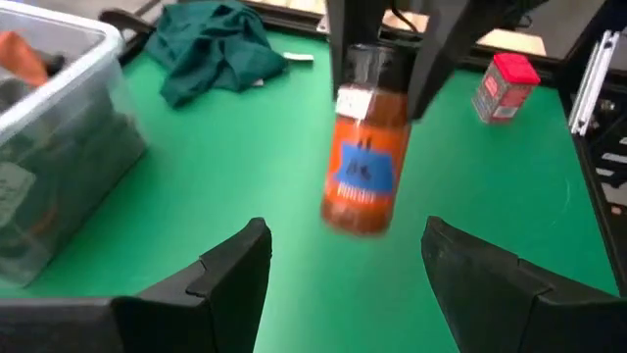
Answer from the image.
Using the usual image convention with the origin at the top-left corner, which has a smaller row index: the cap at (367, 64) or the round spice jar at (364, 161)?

the cap

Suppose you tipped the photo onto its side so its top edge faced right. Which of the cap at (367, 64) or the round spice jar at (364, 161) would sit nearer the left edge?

the round spice jar

